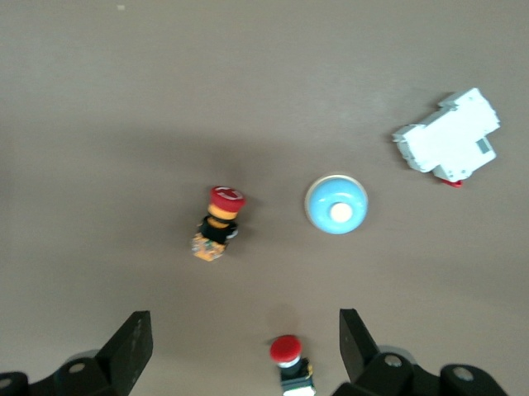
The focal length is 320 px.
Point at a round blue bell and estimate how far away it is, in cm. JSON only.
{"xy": [337, 205], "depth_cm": 31.2}
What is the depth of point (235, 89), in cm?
33.0
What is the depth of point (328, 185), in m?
0.321
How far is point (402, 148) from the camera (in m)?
0.320
